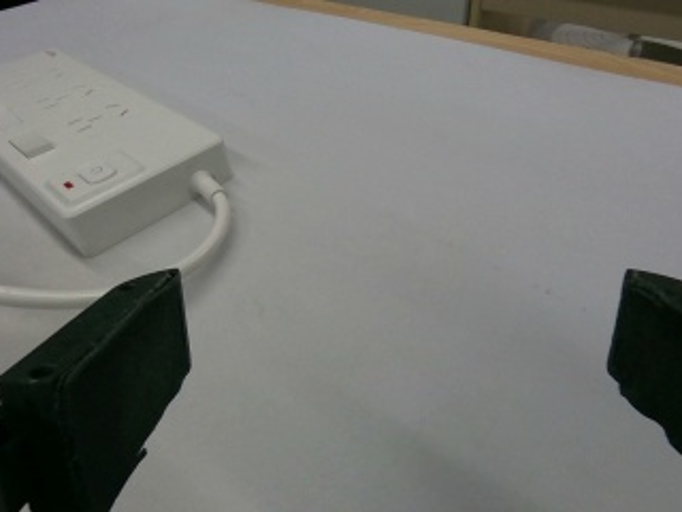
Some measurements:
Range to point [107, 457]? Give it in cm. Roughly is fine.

7 centimetres

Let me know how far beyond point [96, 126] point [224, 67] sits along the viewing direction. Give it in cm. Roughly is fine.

11 centimetres

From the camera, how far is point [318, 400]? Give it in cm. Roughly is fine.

16 centimetres

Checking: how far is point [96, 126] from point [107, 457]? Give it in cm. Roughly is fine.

24 centimetres

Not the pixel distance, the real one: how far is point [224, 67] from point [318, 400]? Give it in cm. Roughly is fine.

31 centimetres

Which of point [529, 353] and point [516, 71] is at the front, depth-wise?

point [529, 353]

